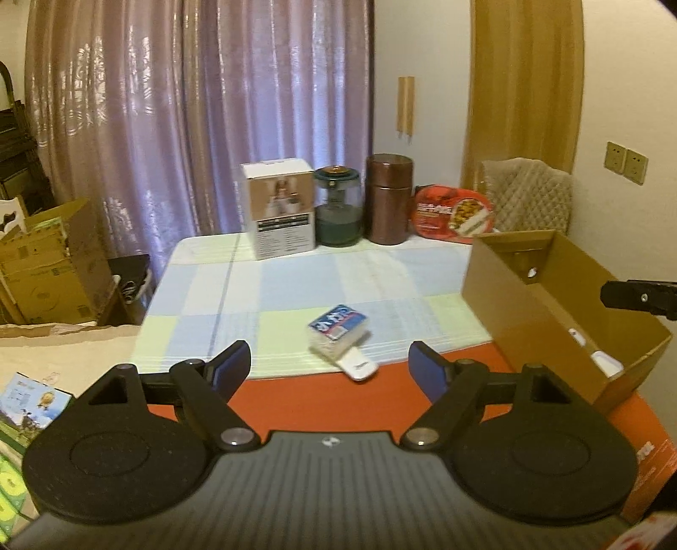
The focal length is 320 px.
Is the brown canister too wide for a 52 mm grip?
yes

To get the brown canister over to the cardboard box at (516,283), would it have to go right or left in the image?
right

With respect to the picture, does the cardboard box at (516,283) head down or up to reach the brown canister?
up

